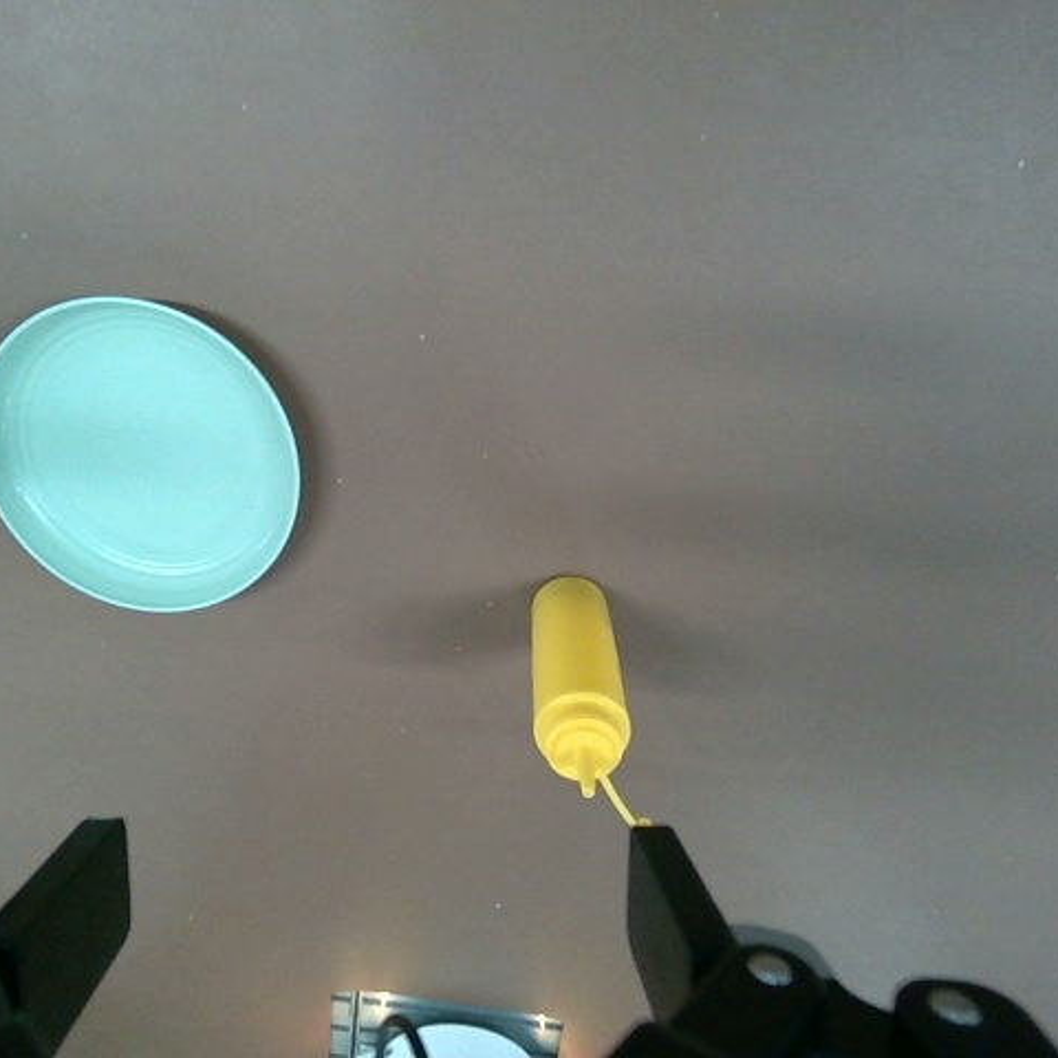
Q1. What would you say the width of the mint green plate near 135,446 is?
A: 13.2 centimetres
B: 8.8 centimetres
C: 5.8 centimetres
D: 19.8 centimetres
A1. D

